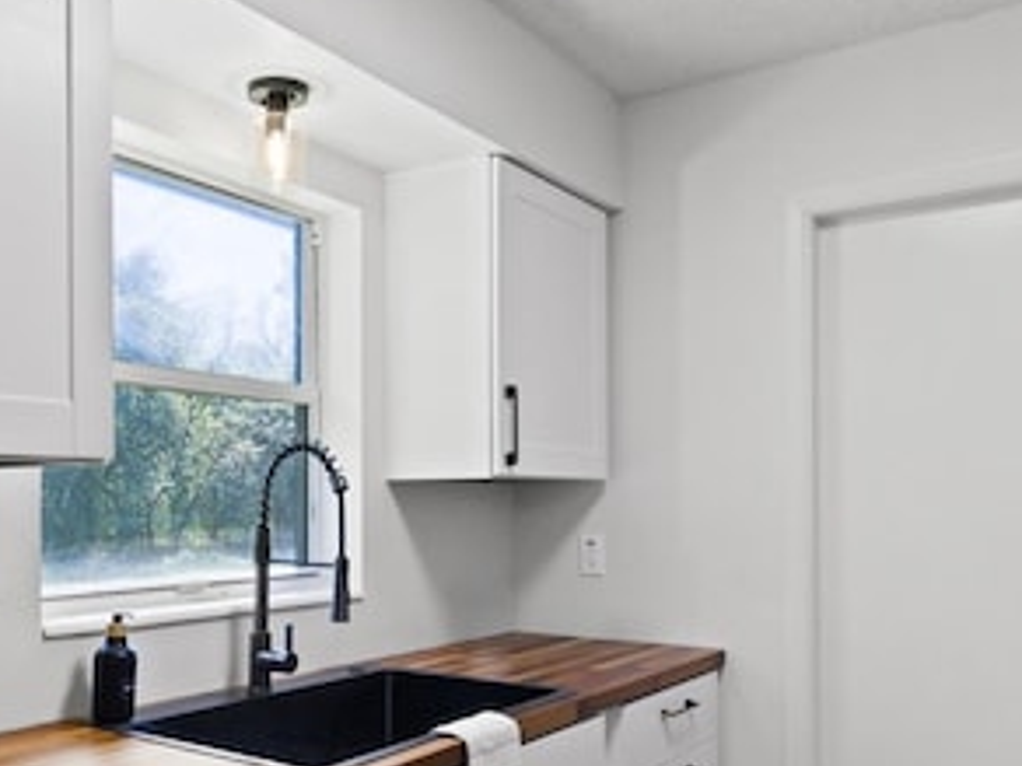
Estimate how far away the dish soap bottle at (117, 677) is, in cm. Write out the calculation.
Endpoints: (117, 613), (113, 728)
True size ≈ 20.1 cm
Size in pixels = √((117 - 113)² + (728 - 613)²) = 115 px
Focal length ≈ 1100 px
Depth = focal length · true size / size in pixels = 1100 · 20.1 / 115 = 192.3 cm
